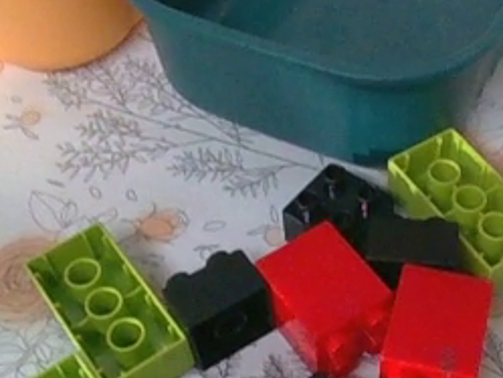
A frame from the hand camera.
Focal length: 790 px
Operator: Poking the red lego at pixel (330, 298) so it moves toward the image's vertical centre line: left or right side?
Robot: right
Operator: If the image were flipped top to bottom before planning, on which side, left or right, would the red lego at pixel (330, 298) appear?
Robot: right
